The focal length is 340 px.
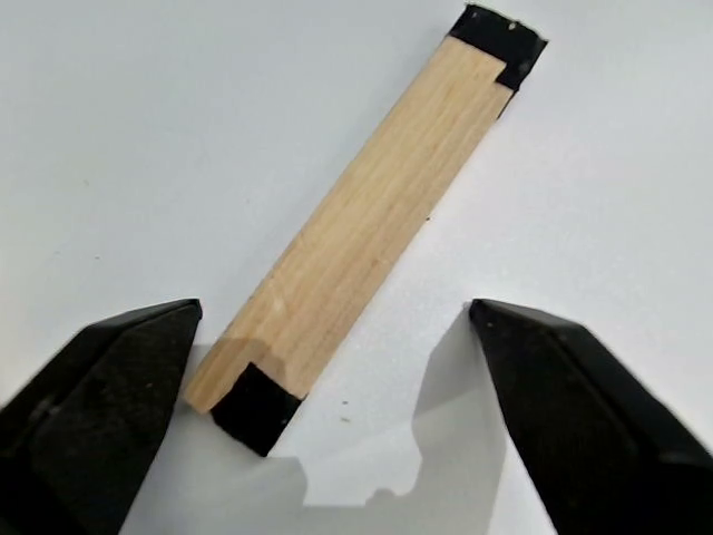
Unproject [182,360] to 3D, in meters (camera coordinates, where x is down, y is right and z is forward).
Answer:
(0.019, -0.043, 0.088)

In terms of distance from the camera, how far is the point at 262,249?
108mm

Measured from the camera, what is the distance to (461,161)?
0.10 m

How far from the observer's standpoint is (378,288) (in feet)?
0.31

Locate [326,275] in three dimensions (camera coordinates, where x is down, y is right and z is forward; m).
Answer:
(-0.003, -0.007, 0.093)

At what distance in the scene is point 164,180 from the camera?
112 mm

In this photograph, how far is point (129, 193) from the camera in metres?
0.11

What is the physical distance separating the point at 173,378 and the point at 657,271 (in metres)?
0.15

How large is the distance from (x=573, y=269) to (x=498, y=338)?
0.04 meters

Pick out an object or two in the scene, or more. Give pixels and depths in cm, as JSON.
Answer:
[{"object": "short loose crossbar", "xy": [368, 212], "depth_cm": 9.7}]

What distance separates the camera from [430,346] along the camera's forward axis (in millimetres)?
101

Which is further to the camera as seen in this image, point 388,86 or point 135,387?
point 388,86

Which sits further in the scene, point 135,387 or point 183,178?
point 183,178

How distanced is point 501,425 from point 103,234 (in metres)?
0.14

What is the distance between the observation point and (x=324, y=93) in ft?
0.39

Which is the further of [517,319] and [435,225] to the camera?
[435,225]

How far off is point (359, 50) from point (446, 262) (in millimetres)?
82

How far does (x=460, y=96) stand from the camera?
0.338 ft
